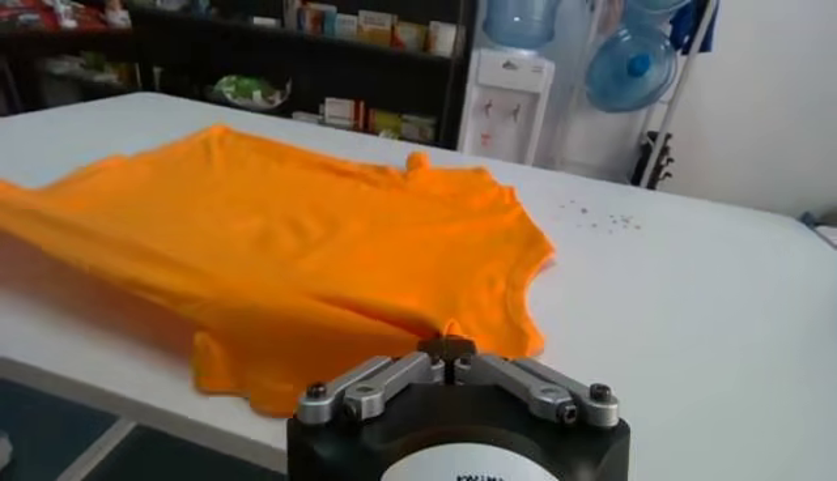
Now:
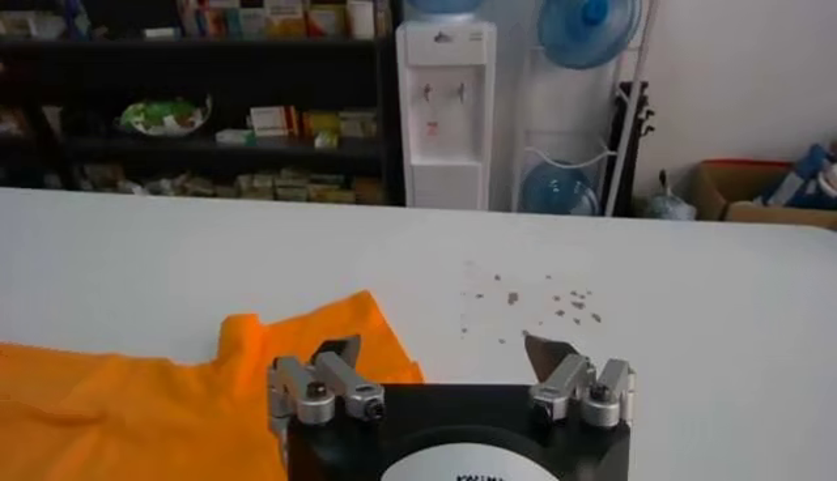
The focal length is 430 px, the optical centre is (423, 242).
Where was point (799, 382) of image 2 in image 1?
[751, 267]
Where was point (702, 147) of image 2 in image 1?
[711, 199]
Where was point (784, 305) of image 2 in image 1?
[750, 241]
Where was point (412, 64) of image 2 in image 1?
[480, 82]
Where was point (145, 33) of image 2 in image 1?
[252, 19]
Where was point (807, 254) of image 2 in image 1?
[771, 225]
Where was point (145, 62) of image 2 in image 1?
[243, 43]
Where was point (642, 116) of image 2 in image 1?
[663, 163]
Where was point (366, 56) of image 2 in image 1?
[441, 70]
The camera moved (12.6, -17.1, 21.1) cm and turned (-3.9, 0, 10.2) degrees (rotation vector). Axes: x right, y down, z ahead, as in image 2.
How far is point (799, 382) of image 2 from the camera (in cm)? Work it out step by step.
In image 1: (751, 267)
Lens distortion: small
With the camera's turn undone = (751, 267) rotated by (3.9, 0, -10.2) degrees = (749, 179)
Parallax in y = 179 - 382 = -203 px
Pixels from centre = 179 - 242 = -63 px
Depth = (focal length * move down - pixels from centre * move ahead) / parallax = (430 * (-17.1) - (-63) * 21.1) / (-203) = (-7353 - (-1329.3)) / (-203) = -6023.7 / (-203) = 29.7 cm
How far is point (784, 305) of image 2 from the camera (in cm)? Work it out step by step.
In image 1: (750, 241)
Lens distortion: small
With the camera's turn undone = (750, 241) rotated by (3.9, 0, -10.2) degrees = (744, 153)
Parallax in y = 153 - 305 = -152 px
Pixels from centre = 153 - 242 = -89 px
Depth = (focal length * move down - pixels from centre * move ahead) / parallax = (430 * (-17.1) - (-89) * 21.1) / (-152) = (-7353 - (-1877.9)) / (-152) = -5475.1 / (-152) = 36.0 cm
